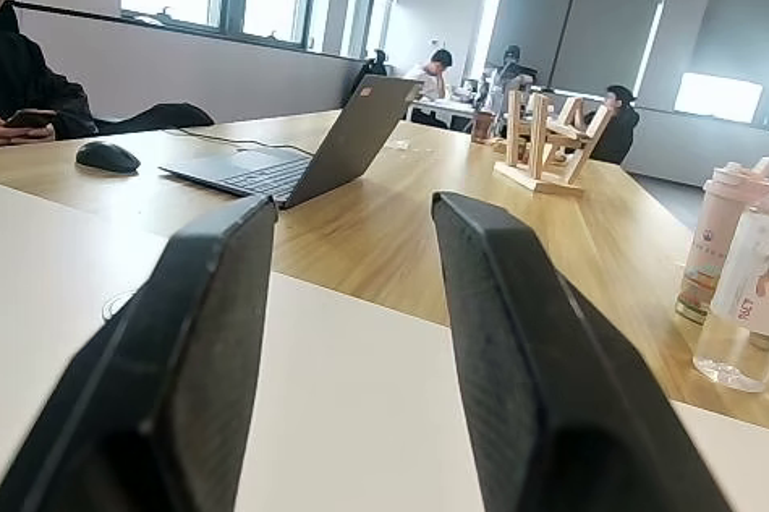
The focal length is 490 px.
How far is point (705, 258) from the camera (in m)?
0.509
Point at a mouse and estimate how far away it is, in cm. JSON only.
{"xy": [107, 159], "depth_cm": 70.2}
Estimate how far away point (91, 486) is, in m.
0.052
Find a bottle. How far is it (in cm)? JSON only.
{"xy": [748, 297], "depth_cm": 40.8}
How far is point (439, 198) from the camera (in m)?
0.095
